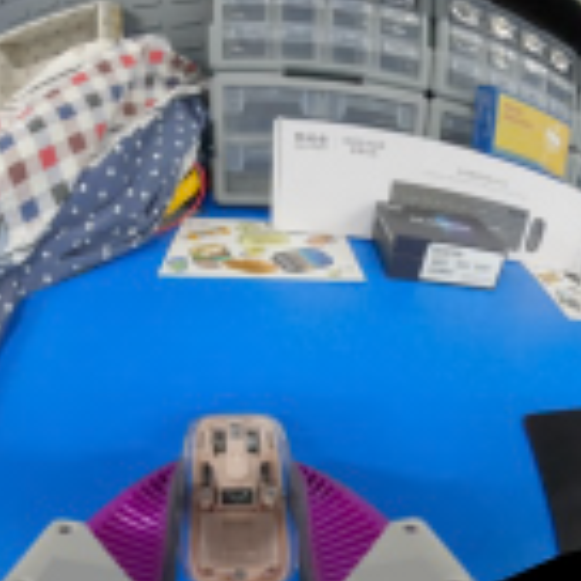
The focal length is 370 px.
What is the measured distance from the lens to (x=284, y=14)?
37.8cm

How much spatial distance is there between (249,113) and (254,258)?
0.20m

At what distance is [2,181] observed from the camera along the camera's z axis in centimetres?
25.8

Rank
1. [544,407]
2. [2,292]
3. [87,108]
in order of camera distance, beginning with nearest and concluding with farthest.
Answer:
[544,407] → [2,292] → [87,108]

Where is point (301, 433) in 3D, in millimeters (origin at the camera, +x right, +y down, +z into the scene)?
(9, 89, 222)

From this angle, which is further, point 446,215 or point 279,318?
point 446,215

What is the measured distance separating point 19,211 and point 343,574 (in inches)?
14.68

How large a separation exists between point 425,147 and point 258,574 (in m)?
0.44

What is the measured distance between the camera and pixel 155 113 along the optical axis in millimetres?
393

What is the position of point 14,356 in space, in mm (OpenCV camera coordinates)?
(-228, 52, 247)

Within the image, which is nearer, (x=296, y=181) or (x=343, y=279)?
(x=343, y=279)

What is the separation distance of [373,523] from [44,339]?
0.29 meters

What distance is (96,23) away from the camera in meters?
0.45

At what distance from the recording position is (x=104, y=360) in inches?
10.16

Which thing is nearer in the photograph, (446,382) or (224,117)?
(446,382)

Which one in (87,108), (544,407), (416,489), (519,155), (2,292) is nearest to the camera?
(416,489)

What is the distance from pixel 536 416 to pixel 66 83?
0.56 m

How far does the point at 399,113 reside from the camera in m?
0.44

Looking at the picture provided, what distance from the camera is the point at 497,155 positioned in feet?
1.33

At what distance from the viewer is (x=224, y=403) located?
23.7cm

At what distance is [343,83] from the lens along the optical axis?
0.43m

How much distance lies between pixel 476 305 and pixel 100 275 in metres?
0.41

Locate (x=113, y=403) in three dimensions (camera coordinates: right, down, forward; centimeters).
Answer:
(-11.9, 7.6, 22.5)
